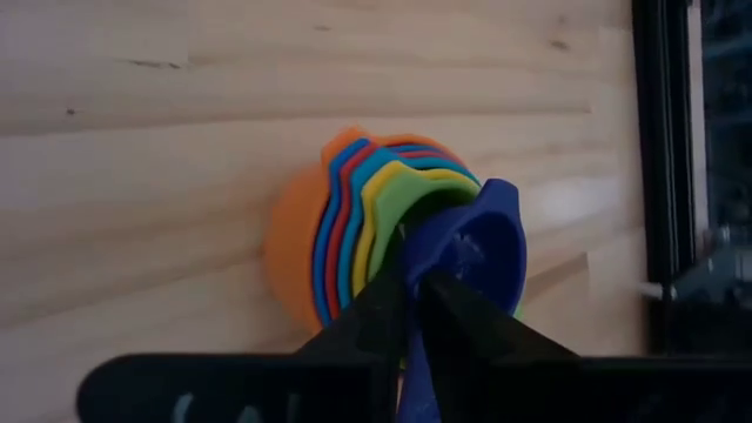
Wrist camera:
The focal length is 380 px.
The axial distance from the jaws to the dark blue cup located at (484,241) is 2.5 centimeters.
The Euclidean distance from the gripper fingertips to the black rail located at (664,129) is 38.2 centimeters.
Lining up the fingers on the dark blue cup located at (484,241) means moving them 2.7 centimeters right and 0.2 centimeters up.
